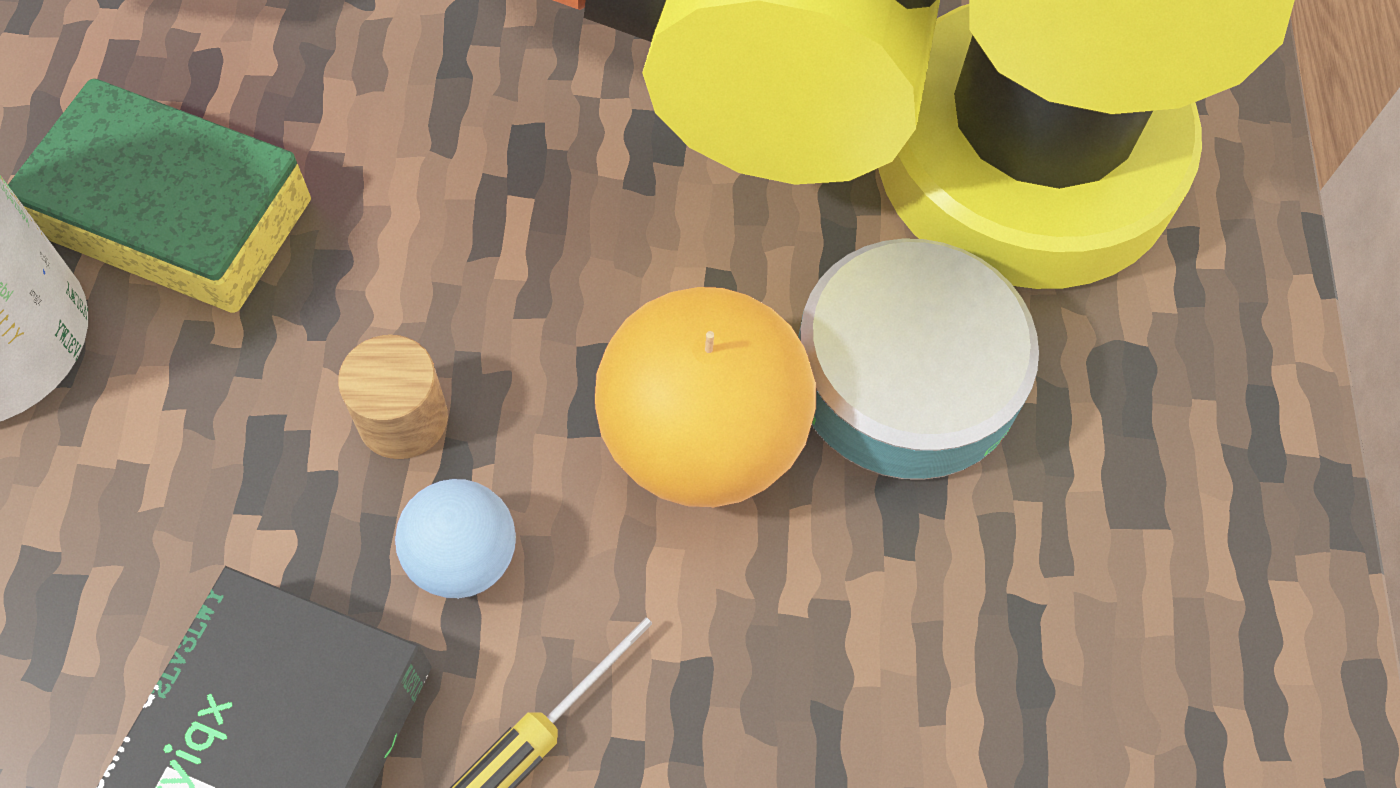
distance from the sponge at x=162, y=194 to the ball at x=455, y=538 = 0.18 m
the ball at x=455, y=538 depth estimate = 0.44 m
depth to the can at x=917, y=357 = 0.48 m
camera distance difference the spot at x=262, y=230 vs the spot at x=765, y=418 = 0.07 m
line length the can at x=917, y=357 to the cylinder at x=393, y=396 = 0.18 m
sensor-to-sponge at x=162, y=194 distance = 0.51 m
